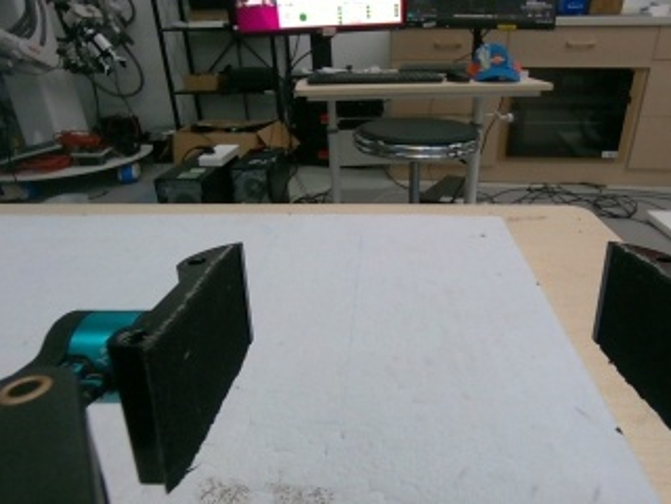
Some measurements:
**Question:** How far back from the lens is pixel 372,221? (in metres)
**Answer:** It's roughly 0.410 metres from the lens.

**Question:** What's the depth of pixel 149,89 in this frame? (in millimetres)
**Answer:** I'd say 3298 millimetres.

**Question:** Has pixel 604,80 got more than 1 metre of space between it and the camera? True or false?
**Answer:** True.

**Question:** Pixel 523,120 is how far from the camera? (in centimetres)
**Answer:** 253.9 centimetres.

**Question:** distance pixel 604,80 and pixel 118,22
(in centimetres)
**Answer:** That's roughly 297.2 centimetres.

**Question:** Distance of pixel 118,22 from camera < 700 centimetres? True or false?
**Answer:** True.

